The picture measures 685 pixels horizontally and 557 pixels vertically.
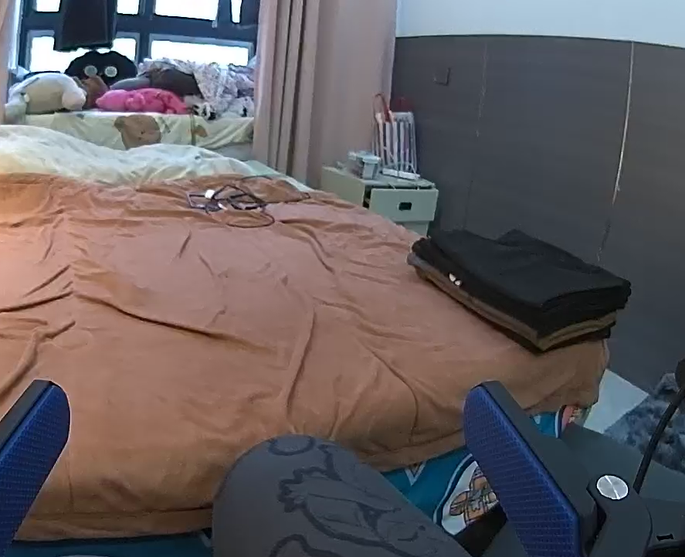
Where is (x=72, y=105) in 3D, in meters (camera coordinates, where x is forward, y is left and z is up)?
(1.518, 1.023, 0.663)

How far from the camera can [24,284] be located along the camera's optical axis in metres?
0.609

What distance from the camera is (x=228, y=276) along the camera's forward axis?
0.786 metres

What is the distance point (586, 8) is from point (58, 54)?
233.9cm

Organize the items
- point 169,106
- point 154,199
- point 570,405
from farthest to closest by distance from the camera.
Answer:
point 169,106 → point 154,199 → point 570,405

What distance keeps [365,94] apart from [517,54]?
0.756m

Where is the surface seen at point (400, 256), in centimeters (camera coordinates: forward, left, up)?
(102.0, -12.6, 4.5)

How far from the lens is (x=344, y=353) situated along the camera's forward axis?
0.599 metres

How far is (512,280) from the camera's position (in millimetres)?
734

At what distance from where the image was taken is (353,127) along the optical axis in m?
2.135

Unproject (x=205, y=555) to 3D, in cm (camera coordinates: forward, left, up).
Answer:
(41.4, 12.7, -28.9)

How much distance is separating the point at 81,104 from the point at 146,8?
82.4 cm

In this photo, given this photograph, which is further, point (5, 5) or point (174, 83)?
point (174, 83)

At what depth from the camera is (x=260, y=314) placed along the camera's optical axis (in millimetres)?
669

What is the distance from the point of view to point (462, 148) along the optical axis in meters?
1.939

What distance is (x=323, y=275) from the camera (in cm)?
84.9

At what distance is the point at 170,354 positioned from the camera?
529mm

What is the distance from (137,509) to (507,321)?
57.5 centimetres

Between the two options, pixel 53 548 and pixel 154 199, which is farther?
pixel 154 199

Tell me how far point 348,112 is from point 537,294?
1634 millimetres

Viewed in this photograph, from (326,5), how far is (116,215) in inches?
53.83

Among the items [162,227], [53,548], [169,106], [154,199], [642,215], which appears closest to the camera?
[53,548]

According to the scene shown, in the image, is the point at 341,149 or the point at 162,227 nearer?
the point at 162,227
